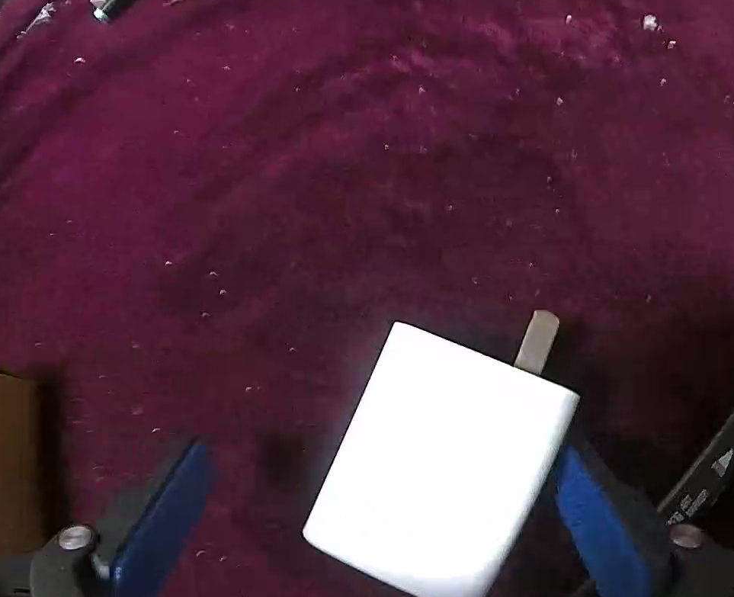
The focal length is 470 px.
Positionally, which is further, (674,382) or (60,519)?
(60,519)

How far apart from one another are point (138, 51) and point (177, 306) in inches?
6.10

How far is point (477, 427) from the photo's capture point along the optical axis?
3.62 inches

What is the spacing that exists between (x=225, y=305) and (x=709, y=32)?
21.4cm

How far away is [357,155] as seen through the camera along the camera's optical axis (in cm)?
14.8

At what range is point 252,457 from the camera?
0.129 metres

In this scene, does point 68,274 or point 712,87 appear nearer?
point 712,87

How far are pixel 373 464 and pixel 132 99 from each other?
19.8 centimetres

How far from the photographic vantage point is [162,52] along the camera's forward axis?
0.196 m

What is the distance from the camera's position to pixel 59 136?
201 mm

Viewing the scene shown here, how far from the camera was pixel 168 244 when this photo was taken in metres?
0.158

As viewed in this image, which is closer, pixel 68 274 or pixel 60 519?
pixel 60 519

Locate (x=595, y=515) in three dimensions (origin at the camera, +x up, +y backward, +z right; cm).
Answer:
(-4.2, -7.8, 4.5)

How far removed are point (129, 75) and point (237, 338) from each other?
0.527 ft

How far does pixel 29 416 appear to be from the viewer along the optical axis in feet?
0.501

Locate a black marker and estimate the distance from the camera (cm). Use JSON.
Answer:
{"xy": [729, 429], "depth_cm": 8.9}

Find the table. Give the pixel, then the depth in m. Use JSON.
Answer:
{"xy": [402, 155], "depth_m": 0.144}

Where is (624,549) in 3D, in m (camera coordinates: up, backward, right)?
(-0.044, -0.065, 0.045)

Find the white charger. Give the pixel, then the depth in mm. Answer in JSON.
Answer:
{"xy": [438, 465], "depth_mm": 92}

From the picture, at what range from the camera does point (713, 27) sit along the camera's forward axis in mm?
129
